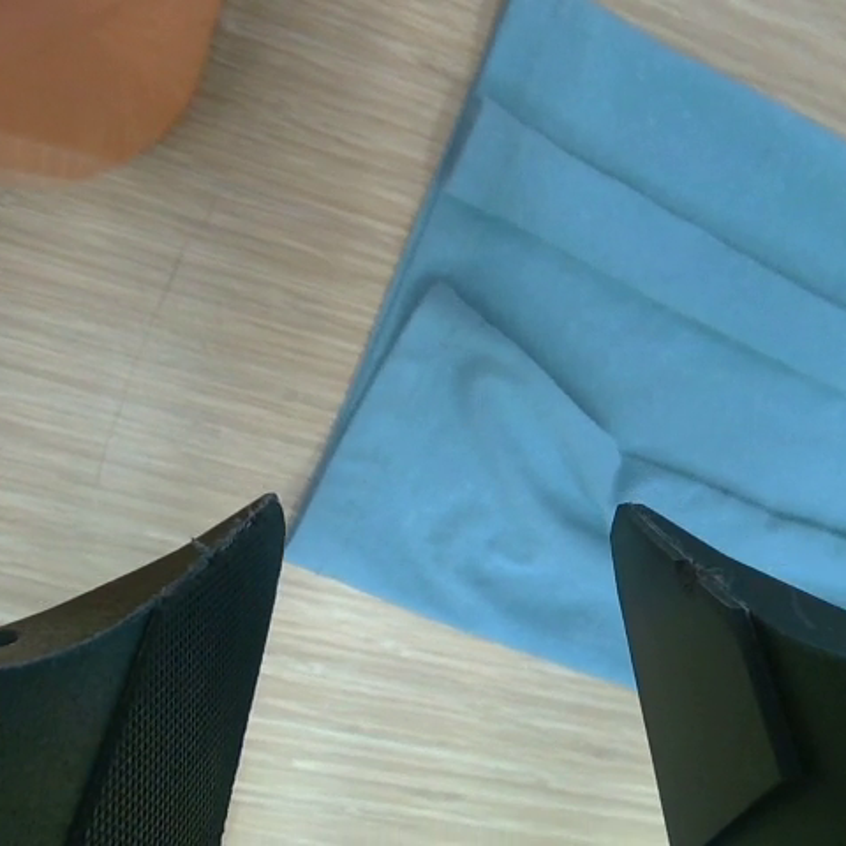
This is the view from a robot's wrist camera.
Compared with the jaws, the blue-teal cloth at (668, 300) is off to the right.
In this image, the depth of the blue-teal cloth is roughly 295 mm.
